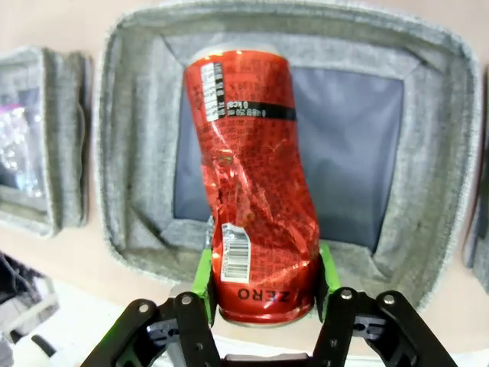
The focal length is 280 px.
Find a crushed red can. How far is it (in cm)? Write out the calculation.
Position in the image: (265, 248)
Endpoints: (206, 191), (304, 177)
Size in pixels = √((304 - 206)² + (191 - 177)²) = 99 px
Physical size ≈ 4.5 cm
Depth = focal length × physical size / size in pixels = 280 × 4.5 / 99 = 12.7 cm
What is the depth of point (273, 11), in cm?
16.8
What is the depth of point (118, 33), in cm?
18.6
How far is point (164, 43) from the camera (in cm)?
23.7
